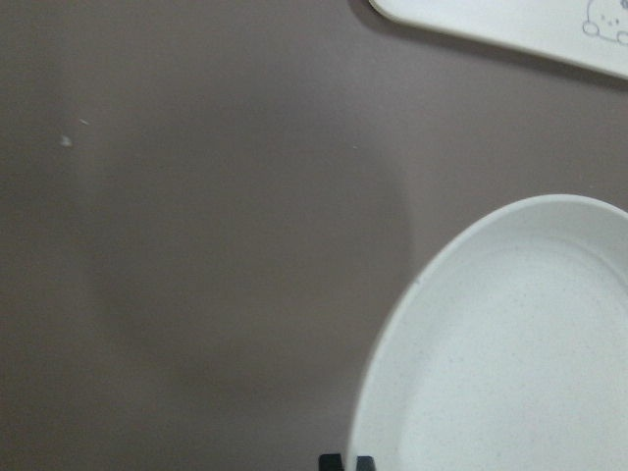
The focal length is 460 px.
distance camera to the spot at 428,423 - 7.0 inches.
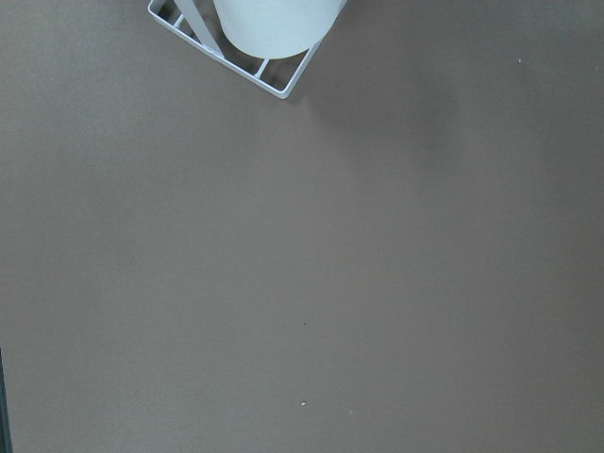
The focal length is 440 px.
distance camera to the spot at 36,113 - 14.4 inches.
